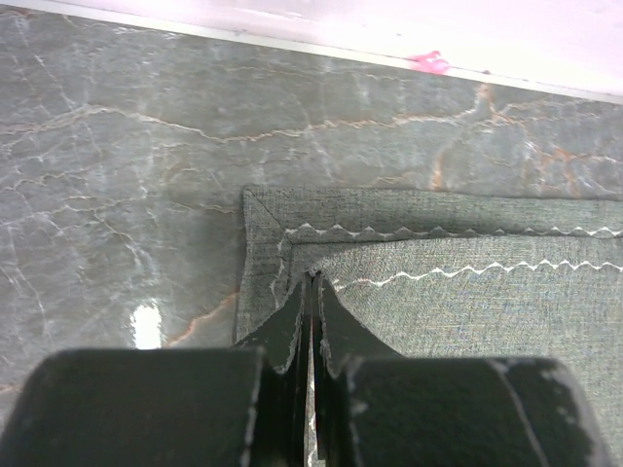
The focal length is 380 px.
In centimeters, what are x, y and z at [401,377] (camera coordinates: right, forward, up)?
(0.7, 3.3, -1.2)

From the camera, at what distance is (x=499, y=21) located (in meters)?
0.21

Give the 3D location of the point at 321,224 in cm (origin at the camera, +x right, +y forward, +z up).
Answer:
(0.2, 20.2, 0.6)

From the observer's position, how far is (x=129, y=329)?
0.579ft

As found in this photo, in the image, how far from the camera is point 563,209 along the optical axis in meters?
0.25

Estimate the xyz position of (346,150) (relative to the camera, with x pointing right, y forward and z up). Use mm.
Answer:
(16, 209, 46)

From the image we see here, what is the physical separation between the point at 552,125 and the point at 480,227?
0.303ft

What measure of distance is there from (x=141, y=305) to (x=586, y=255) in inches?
10.78

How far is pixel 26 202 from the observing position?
0.540 ft

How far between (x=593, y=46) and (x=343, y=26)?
0.15 meters

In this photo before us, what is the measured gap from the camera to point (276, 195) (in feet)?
0.64

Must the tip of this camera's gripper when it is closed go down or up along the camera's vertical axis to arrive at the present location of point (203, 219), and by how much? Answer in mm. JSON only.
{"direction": "up", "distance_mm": 26}

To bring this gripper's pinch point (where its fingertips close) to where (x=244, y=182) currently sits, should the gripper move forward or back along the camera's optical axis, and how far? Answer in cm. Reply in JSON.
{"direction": "forward", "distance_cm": 4.3}

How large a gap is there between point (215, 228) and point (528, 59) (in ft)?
0.73

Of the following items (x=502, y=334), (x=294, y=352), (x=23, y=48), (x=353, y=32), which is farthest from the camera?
(x=502, y=334)

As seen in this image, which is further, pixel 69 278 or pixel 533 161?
pixel 533 161

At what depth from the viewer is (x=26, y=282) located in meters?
0.16

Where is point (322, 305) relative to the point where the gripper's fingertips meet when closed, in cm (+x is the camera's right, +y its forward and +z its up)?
(0.3, -4.1, -0.1)

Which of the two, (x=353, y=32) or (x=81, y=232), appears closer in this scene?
(x=81, y=232)

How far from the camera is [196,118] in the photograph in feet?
0.61

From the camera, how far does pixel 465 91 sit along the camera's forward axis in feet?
0.76

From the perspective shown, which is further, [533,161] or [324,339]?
[533,161]

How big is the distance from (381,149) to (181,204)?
0.366 ft

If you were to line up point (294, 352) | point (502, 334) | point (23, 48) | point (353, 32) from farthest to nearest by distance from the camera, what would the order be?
1. point (502, 334)
2. point (353, 32)
3. point (23, 48)
4. point (294, 352)

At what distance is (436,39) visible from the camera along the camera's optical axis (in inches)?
8.82

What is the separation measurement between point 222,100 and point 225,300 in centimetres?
9.9

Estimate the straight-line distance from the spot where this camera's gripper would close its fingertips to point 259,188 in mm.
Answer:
68
